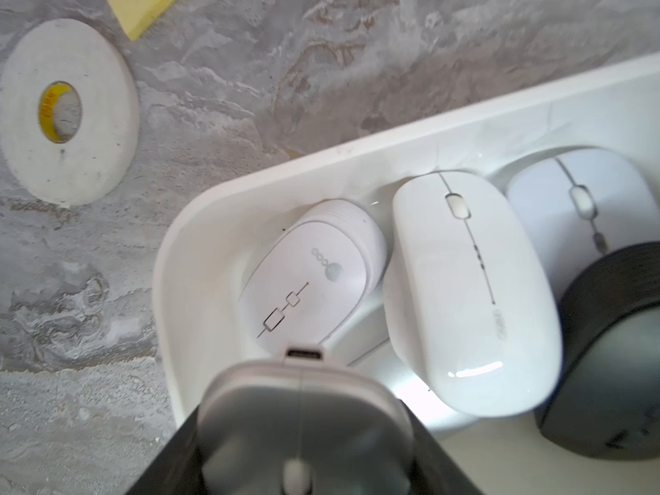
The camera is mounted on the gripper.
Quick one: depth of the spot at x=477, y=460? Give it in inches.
6.4 inches
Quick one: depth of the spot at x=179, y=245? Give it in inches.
4.8 inches
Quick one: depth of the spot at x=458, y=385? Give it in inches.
4.6 inches
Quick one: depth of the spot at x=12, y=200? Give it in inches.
7.9 inches
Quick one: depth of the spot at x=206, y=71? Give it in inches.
7.1 inches
